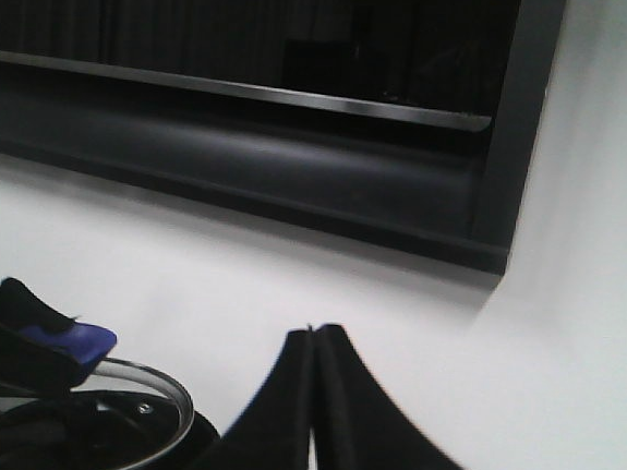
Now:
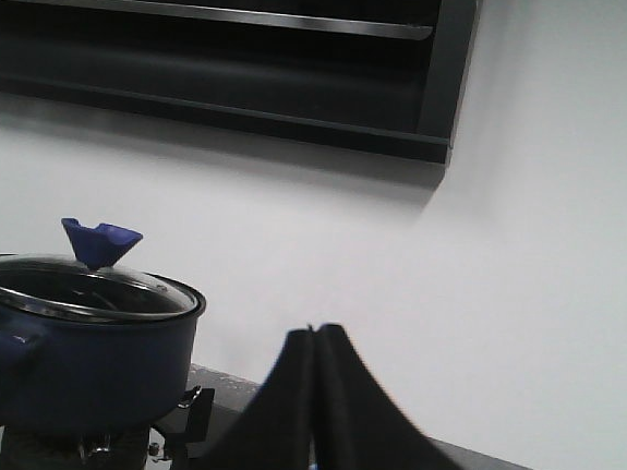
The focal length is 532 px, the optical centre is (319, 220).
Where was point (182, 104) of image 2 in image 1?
[216, 188]
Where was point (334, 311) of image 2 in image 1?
hidden
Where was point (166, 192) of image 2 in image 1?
[199, 269]
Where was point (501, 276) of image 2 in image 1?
[566, 398]
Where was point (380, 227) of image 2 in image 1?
[427, 328]
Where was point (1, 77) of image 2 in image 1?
[37, 147]
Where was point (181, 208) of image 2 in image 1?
[214, 288]
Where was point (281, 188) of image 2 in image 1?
[320, 275]
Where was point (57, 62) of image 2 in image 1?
[93, 131]
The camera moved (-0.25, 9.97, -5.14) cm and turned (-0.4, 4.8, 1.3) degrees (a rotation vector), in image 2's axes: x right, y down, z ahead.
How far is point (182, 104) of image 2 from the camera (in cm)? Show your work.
Same point in image 1: (216, 188)
Lens distortion: small
Without the rotation = (216, 188) rotated by (0.4, -4.8, -1.3) degrees = (168, 186)
Shift in y = 186 − 104 = 82 px
Pixels from centre = 186 − 220 = -34 px
Depth = (focal length × move down − pixels from centre × move ahead) / shift = (532 × 9.97 − (-34) × (-5.14)) / 82 = (5304.04 − 174.76) / 82 = 5129.28 / 82 = 62.6 cm
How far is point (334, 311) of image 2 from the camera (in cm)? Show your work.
Same point in image 1: hidden, so can't triangulate
Estimated depth ≈ 64.6 cm
